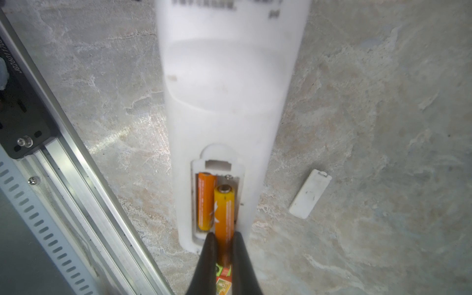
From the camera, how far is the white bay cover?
7.7 in
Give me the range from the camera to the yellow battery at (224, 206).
3.2 in
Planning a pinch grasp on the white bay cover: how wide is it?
1.0 in
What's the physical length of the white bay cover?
2.4 in
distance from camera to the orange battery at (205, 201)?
3.5 in
